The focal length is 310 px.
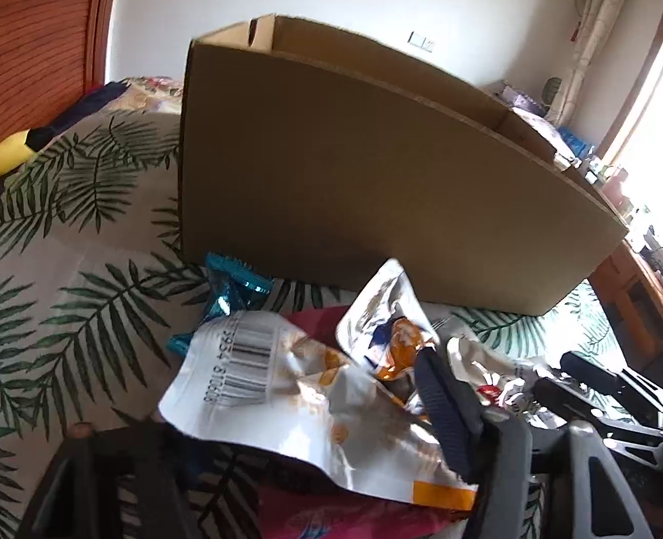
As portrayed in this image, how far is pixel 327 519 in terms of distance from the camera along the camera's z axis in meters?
0.08

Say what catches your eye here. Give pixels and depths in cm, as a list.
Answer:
- barcode (248,363): 8.9 cm
- cardboard box (367,177): 12.8 cm
- blue wrapper (230,289): 14.1 cm
- pink packet (337,523): 8.2 cm

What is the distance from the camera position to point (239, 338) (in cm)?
9.7

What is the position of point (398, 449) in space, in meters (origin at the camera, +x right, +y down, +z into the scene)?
(0.022, 0.061, 0.092)

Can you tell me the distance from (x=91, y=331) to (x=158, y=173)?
0.458 feet

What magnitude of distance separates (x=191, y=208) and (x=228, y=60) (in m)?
0.07

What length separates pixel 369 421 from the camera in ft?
0.30

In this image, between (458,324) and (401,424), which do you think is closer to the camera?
(401,424)

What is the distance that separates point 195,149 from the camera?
113mm

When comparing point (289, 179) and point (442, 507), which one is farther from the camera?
point (289, 179)

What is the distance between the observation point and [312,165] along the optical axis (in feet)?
0.40

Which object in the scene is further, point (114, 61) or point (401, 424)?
point (114, 61)

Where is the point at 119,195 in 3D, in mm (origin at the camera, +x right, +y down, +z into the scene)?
(-151, -53, 182)

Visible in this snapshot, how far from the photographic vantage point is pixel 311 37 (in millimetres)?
251

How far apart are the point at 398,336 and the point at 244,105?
121mm

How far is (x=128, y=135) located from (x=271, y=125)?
22.2 centimetres

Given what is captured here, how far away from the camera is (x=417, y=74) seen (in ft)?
0.93

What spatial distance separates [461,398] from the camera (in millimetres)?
80
